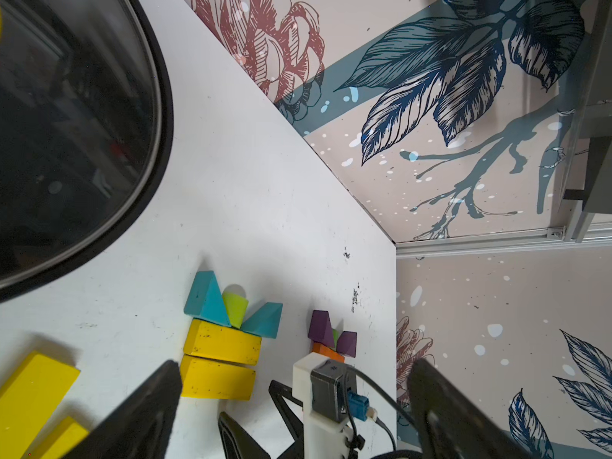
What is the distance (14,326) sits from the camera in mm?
158

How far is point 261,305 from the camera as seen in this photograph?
34.0cm

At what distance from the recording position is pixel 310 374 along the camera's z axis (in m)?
0.208

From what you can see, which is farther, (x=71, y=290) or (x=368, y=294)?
(x=368, y=294)

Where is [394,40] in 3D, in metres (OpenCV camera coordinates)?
(0.120, -0.239, 0.350)

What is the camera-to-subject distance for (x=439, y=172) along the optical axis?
0.575 meters

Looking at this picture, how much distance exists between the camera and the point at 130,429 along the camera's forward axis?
0.066 metres

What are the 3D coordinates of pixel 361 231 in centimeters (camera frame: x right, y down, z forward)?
(13.5, 0.4, 64.3)

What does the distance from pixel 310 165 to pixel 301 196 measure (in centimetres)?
7.3

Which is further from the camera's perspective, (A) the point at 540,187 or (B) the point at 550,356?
(B) the point at 550,356

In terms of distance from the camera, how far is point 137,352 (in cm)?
21.4

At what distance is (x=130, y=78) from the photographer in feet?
0.429

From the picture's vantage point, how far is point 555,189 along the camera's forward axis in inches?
22.54

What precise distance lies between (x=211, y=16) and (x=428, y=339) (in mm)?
857

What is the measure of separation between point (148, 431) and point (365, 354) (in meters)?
0.573

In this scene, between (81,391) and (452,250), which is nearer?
(81,391)

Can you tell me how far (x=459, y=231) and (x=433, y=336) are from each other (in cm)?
29.3

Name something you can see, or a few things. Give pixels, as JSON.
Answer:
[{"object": "dark lid", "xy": [39, 159]}]
